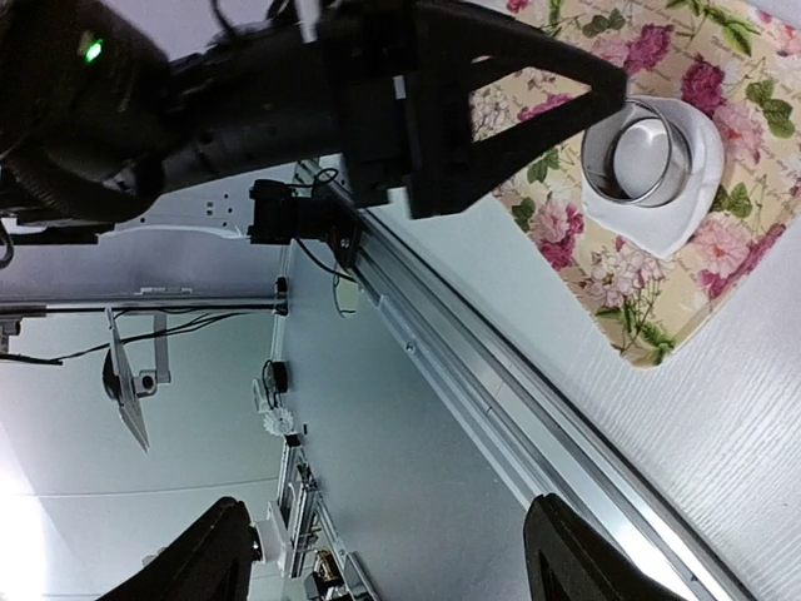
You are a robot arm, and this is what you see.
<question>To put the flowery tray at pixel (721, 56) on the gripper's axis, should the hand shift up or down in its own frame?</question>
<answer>up</answer>
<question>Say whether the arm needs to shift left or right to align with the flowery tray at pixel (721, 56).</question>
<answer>right</answer>
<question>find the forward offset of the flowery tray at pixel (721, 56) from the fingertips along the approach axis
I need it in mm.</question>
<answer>147</answer>
